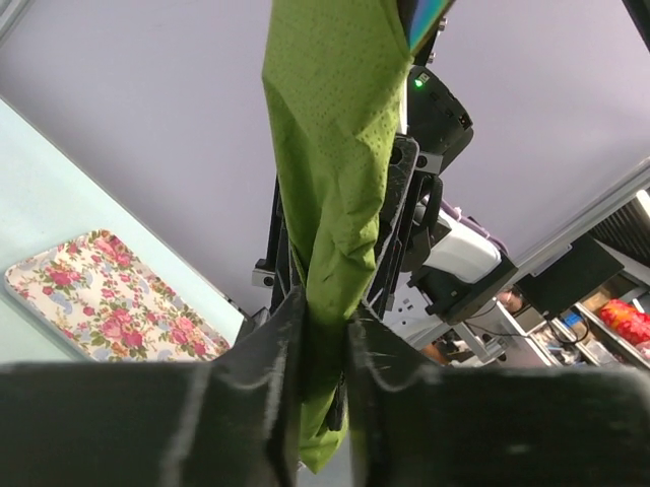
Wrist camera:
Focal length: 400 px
What is the Euclidean distance between the paper napkin seen at 335,152 and pixel 563,276 (meters)?
1.057

Estimate the camera's range to the paper napkin seen at 335,152. In meters, please.
0.095

Given 2 m, is pixel 563,276 nearer the camera than that?
yes

Give an estimate of the distance between pixel 120,277 and pixel 320,25. In meters, please.
0.622

From this vantage point, how far off is pixel 320,25 (meters)?
0.089

Could you work out the distance between pixel 372,347 and pixel 109,78 (meters)?
0.843

